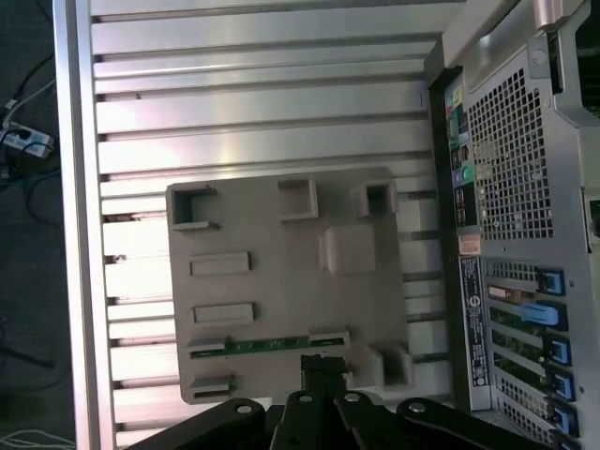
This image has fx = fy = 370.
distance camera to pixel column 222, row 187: 0.35 metres.
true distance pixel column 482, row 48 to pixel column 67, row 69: 0.38 metres.
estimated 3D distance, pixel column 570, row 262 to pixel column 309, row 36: 0.30 metres.
